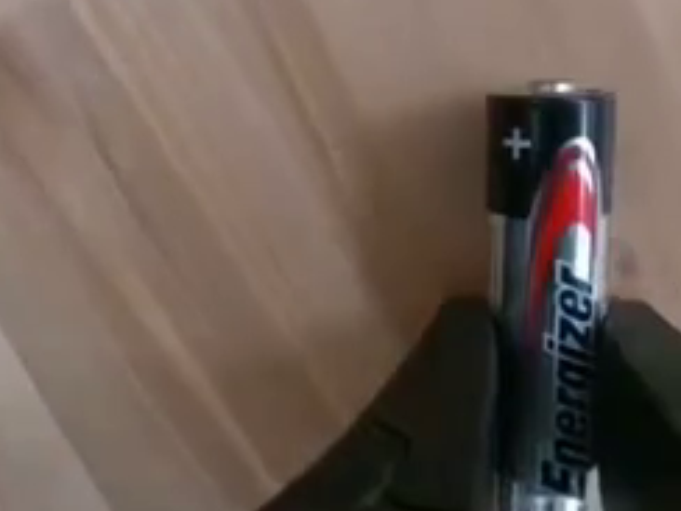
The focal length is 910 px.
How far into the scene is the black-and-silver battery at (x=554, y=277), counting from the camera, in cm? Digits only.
9.1
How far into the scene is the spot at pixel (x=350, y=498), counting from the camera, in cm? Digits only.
6.3
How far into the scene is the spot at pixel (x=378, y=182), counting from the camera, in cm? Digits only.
10.9
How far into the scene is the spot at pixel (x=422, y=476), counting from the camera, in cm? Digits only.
6.5
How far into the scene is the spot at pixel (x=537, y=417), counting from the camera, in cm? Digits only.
9.3
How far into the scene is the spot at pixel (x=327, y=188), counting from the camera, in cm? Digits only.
11.1
